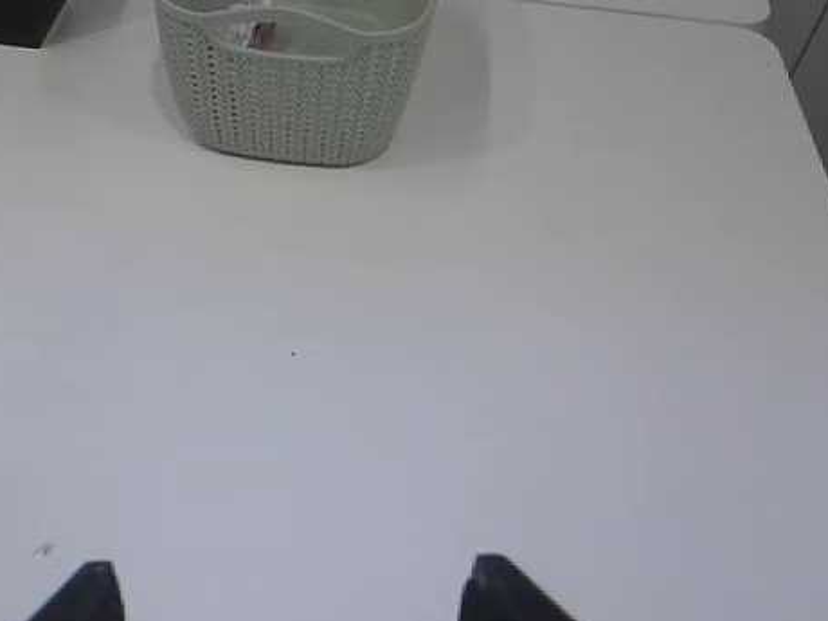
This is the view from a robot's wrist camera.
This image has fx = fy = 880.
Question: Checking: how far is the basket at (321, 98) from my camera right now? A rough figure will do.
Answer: 48 centimetres

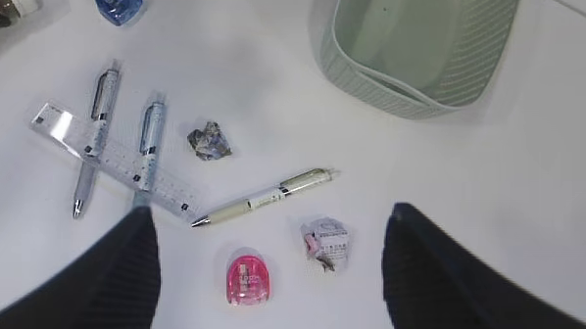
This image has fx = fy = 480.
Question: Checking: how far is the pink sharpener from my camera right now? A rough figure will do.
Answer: 42 centimetres

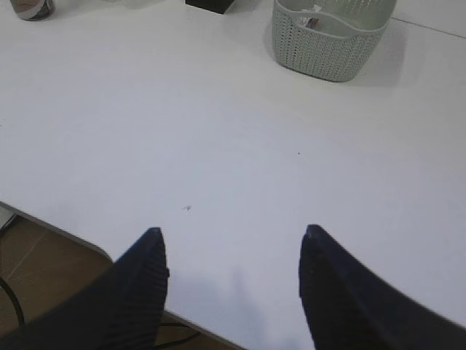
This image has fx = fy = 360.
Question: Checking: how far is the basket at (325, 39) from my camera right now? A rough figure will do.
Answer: 46 centimetres

